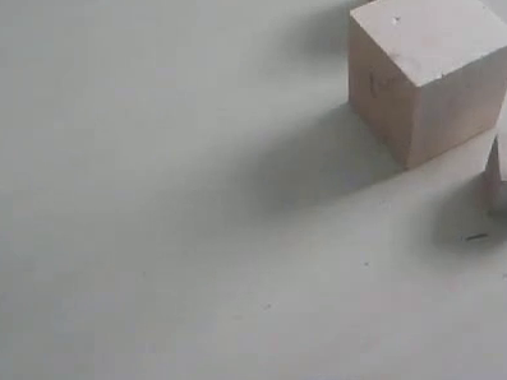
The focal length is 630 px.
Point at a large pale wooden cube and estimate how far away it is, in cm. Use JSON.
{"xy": [432, 55], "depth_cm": 39.0}
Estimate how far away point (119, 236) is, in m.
0.421
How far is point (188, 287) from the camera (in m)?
0.401
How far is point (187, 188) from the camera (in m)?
0.441
